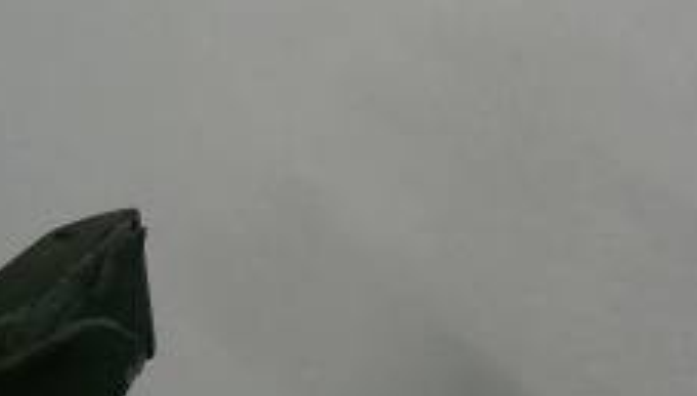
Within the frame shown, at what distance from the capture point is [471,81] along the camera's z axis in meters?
0.196

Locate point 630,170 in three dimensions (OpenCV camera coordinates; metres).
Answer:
(0.077, -0.008, 0.177)

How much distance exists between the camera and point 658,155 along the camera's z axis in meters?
0.178

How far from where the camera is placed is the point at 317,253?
17.2 cm

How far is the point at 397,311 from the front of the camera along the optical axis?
163 mm

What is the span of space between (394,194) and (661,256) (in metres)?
0.070

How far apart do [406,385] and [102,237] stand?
0.091m

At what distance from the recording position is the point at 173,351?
162 mm

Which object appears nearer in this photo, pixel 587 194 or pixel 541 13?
pixel 587 194

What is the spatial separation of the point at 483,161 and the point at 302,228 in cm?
5.3

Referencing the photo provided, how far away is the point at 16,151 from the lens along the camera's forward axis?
0.195m

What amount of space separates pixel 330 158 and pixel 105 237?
0.349ft

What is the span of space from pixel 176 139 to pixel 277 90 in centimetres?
3.2

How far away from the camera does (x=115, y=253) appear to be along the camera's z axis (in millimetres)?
83

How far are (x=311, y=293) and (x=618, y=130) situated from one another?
0.096 m

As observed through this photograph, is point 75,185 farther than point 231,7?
No

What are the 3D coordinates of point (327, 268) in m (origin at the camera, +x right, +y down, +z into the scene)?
(-0.005, 0.018, 0.170)

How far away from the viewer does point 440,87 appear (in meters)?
0.195

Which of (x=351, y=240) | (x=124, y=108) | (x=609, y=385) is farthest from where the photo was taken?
(x=124, y=108)

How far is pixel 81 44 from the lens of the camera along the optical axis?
0.214 metres

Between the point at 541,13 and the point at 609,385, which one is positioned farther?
the point at 541,13

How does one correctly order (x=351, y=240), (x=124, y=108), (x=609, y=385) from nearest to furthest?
(x=609, y=385)
(x=351, y=240)
(x=124, y=108)

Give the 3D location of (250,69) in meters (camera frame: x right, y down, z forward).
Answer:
(-0.029, -0.039, 0.204)
